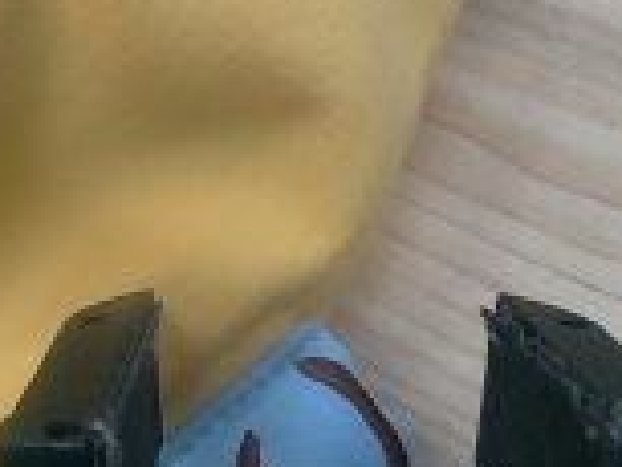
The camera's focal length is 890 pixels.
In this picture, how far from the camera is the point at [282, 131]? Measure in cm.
Roughly 12.5 cm.
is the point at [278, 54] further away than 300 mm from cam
No.
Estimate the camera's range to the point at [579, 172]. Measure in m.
Roughly 0.183 m.
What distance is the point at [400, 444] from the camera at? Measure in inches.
Roughly 5.0 in.
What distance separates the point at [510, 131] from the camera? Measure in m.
Roughly 0.188 m.
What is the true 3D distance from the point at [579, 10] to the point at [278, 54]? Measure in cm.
Roughly 11.7 cm.
